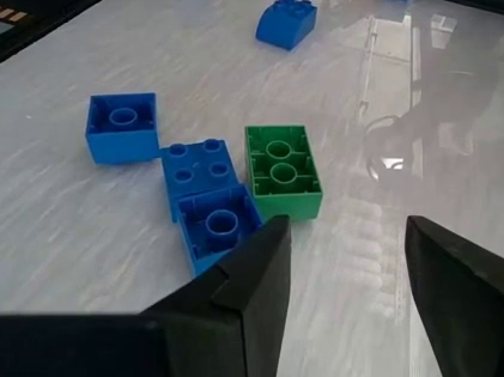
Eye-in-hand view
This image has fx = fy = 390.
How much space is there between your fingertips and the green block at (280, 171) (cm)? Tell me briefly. Something like 8.2 cm.
